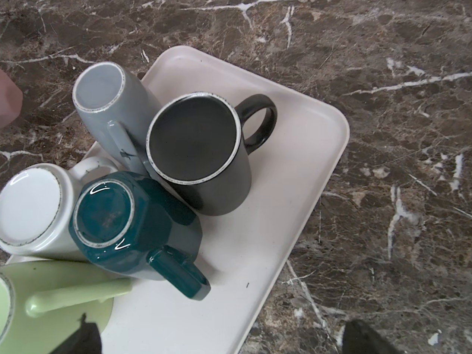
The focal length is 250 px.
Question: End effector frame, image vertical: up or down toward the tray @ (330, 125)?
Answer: In the camera picture, the jaws need to travel toward the tray @ (330, 125) by going up.

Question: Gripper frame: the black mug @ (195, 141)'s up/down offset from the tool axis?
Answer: To bring the jaws onto the black mug @ (195, 141) vertically in the wrist view, the gripper should travel 31 mm up.

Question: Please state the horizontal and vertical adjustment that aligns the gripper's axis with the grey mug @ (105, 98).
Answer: Pointing the fingers straight at the grey mug @ (105, 98) calls for a shift of 102 mm left and 57 mm up.

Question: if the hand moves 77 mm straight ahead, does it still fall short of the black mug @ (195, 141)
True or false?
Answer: true

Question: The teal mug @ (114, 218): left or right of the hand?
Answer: In the photo, the teal mug @ (114, 218) is found to the left of the gripper.

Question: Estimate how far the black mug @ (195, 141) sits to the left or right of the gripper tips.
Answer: Lining my fingers up with the black mug @ (195, 141) takes a sideways move of 21 mm left.

